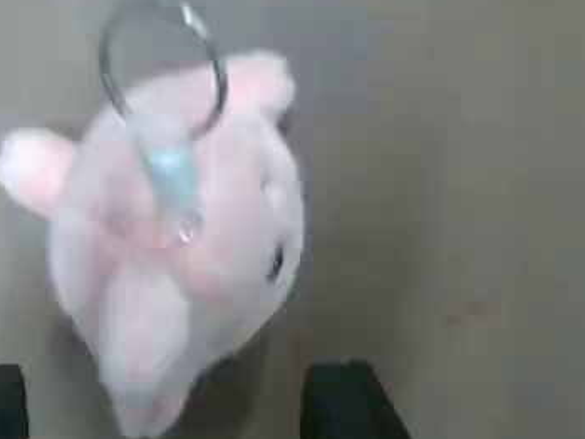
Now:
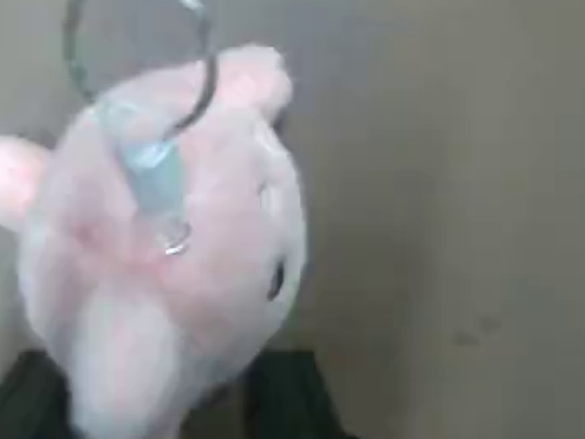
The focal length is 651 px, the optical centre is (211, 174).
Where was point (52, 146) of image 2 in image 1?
[78, 139]
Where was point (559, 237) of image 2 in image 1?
[541, 225]
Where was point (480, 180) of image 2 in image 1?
[469, 172]
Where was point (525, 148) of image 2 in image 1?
[512, 142]
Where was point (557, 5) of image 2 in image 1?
[545, 9]
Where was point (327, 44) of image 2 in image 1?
[328, 44]
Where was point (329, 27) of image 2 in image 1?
[330, 29]
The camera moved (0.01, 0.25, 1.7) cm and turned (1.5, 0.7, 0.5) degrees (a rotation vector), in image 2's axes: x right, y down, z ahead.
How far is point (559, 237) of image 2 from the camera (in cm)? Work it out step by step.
In image 1: (541, 225)
Lens distortion: small
With the camera's turn undone = (541, 225) rotated by (-1.5, -0.7, -0.5) degrees = (532, 239)
Disparity in x = 532 - 559 = -27 px
Pixels from centre = 532 - 211 = 321 px
Depth = (focal length * move right - pixels from centre * move ahead) / disparity = (651 * 0.01 - 321 * 1.7) / (-27) = (6.51 - 545.7) / (-27) = -539.19 / (-27) = 20.0 cm
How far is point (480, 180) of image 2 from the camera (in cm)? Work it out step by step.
In image 1: (469, 172)
Lens distortion: small
With the camera's turn undone = (469, 172) rotated by (-1.5, -0.7, -0.5) degrees = (460, 187)
Disparity in x = 460 - 480 = -20 px
Pixels from centre = 460 - 211 = 249 px
Depth = (focal length * move right - pixels from centre * move ahead) / disparity = (651 * 0.01 - 249 * 1.7) / (-20) = (6.51 - 423.3) / (-20) = -416.79 / (-20) = 20.8 cm
